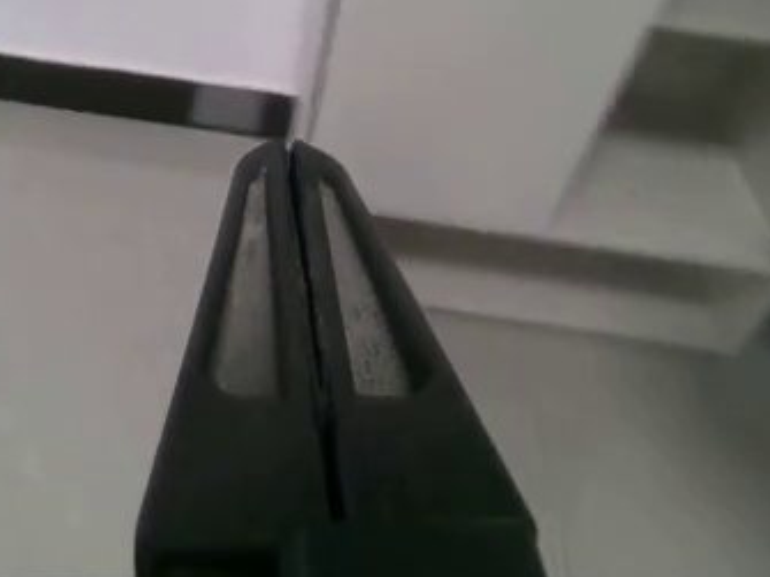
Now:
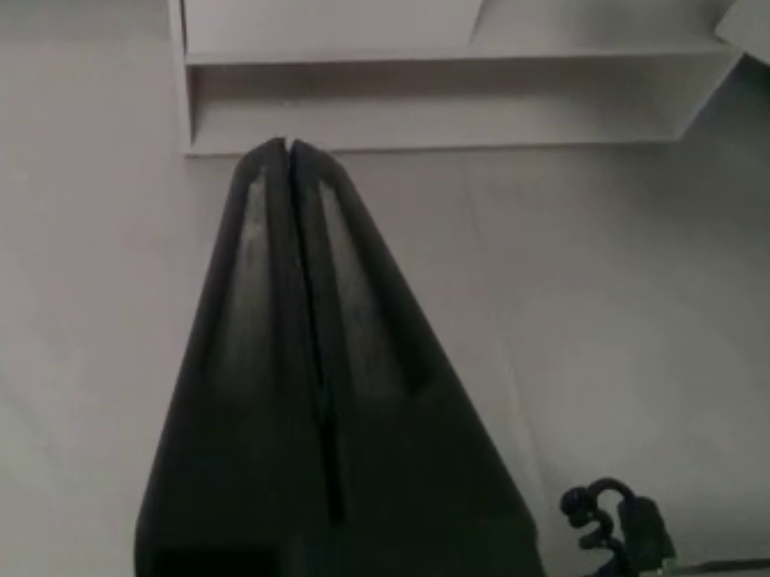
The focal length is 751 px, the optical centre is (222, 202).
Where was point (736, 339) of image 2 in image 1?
out of view
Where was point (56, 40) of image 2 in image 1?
[173, 164]
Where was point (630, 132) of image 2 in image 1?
[686, 337]
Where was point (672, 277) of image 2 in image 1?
[719, 480]
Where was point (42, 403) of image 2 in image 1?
[116, 484]
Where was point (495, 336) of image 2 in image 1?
[544, 504]
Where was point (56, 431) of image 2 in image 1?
[125, 512]
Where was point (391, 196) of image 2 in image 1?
[457, 355]
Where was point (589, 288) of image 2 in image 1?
[638, 476]
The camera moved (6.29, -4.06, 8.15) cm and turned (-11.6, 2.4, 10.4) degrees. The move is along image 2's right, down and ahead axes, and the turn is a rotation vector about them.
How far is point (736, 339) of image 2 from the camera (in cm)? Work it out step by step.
Match in image 1: out of view, so can't triangulate
Depth ≈ 69.1 cm
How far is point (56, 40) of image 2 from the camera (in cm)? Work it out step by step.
Match in image 1: (173, 164)
Lens distortion: small
With the camera's turn undone = (173, 164) rotated by (11.6, -2.4, -10.4) degrees = (119, 21)
Disparity in x = 119 - 56 = 63 px
Pixels from centre = 119 - 222 = -103 px
Depth = (focal length * move right - pixels from centre * move ahead) / disparity = (751 * 6.29 - (-103) * 8.15) / 63 = (4723.79 - (-839.45)) / 63 = 5563.24 / 63 = 88.3 cm
